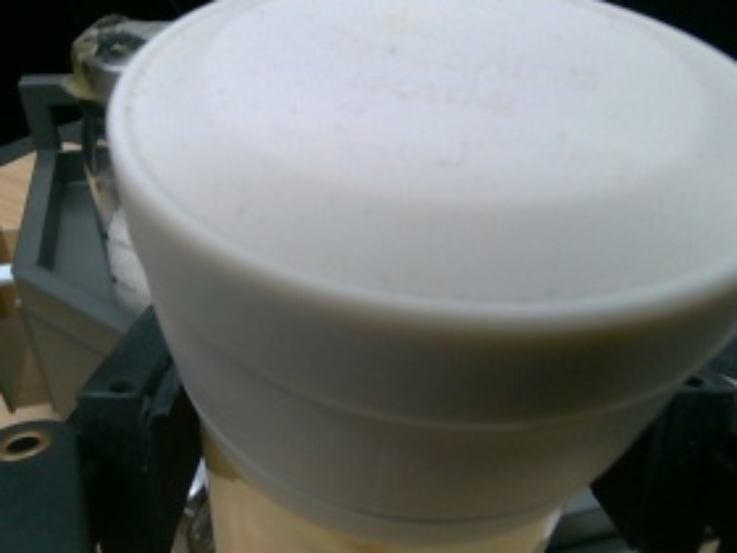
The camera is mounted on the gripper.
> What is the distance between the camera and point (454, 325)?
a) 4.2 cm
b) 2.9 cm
a)
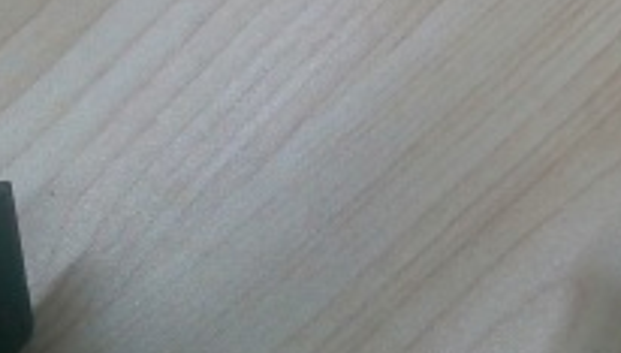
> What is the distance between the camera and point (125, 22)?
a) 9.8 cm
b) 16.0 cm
b)
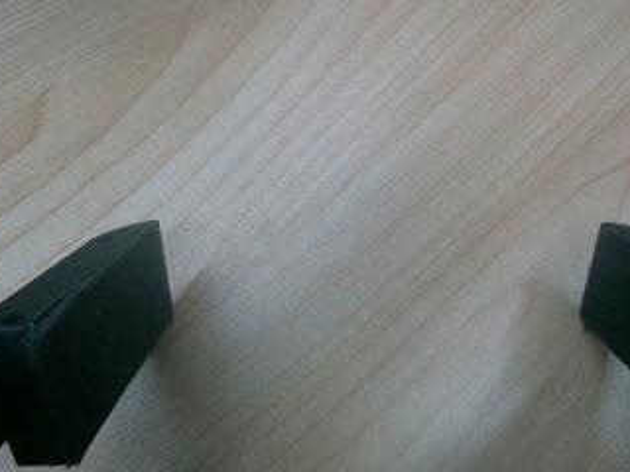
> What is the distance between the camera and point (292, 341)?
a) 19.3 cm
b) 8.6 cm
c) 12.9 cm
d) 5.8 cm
c)
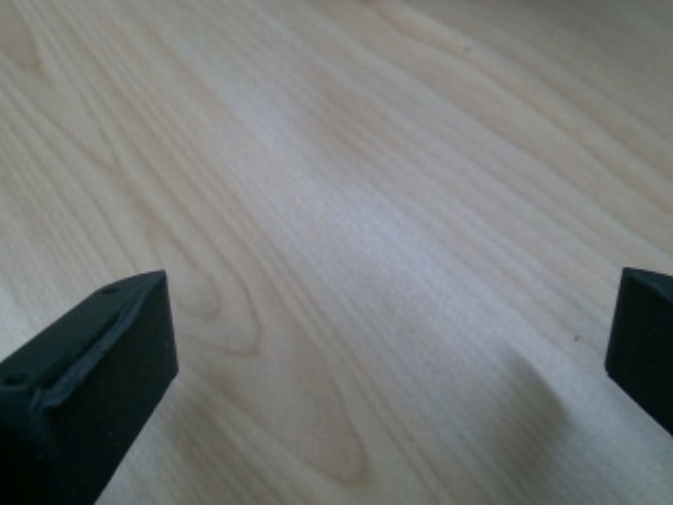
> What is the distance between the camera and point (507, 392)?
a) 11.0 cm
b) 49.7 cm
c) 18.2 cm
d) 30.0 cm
a)
